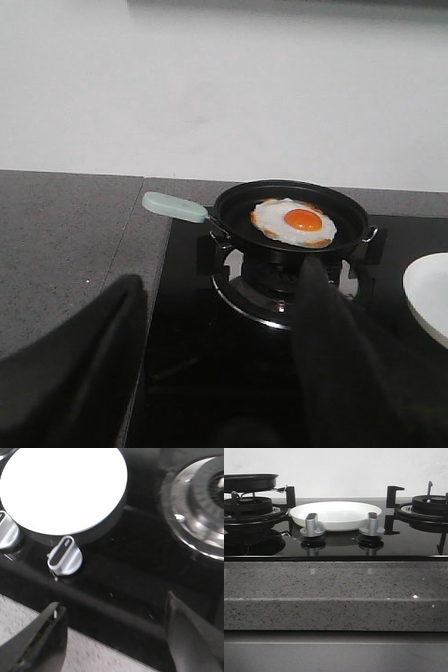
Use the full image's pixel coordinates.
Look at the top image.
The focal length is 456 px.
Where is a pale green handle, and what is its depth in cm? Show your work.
Position in the image: (174, 206)
Opposite edges: (141, 199), (207, 215)
Span in the image = √((207 - 141)² + (215 - 199)²) = 68 px
Actual span ≈ 6.5 cm
Depth = focal length · actual span / span in the image = 456 · 6.5 / 68 = 43.6 cm
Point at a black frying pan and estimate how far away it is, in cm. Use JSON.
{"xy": [292, 254], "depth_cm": 41.5}
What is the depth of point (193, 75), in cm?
68.0
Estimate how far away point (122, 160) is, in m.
0.747
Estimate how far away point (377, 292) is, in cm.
51.0
